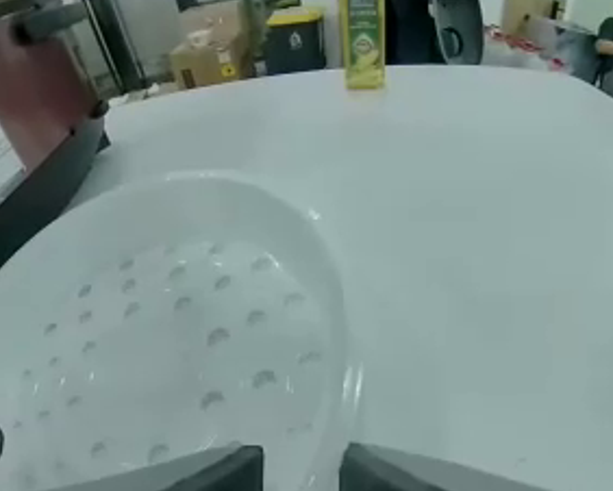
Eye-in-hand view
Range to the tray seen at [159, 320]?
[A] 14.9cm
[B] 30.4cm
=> A
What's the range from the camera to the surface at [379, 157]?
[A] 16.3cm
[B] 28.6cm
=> B
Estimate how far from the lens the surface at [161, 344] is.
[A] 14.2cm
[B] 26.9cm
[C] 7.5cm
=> A
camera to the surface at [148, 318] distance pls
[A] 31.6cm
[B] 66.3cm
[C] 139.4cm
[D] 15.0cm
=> D
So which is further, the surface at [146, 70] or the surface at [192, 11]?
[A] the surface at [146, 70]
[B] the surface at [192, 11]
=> A
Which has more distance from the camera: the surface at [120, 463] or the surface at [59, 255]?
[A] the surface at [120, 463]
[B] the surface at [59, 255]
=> B
